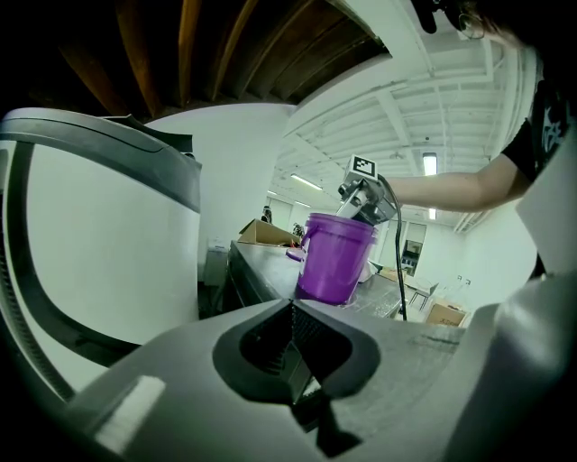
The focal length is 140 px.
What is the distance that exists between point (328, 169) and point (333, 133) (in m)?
1.268

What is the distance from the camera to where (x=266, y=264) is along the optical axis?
14.88 inches

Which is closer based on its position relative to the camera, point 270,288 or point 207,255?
point 270,288

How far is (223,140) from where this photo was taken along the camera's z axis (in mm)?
1116

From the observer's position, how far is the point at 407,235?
4.483 m

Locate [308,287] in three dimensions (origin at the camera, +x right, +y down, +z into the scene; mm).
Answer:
(39, 114, 268)

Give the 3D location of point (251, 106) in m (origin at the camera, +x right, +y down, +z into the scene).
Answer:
(-0.412, -1.368, 1.150)

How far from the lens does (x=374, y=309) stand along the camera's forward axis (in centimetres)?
23.6

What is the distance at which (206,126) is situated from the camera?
96.9 centimetres

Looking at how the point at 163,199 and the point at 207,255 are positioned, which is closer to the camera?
the point at 163,199

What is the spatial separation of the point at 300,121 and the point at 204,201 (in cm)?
160.7

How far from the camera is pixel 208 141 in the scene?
1029mm

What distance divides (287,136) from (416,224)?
18.954 feet

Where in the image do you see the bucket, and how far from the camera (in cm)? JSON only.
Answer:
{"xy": [334, 257], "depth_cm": 24.4}

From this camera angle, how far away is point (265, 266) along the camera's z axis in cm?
35.9

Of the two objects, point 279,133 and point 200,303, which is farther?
point 279,133

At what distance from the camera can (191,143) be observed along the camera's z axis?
0.280 metres

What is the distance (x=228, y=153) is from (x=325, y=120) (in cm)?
150.6
